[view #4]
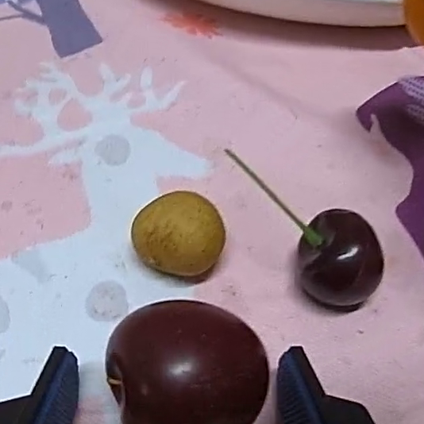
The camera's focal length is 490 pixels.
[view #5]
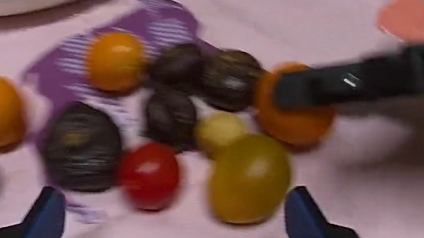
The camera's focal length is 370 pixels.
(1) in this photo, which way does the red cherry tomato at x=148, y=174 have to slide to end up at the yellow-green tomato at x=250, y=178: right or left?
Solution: Right.
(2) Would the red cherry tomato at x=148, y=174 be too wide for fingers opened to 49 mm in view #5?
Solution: Nope.
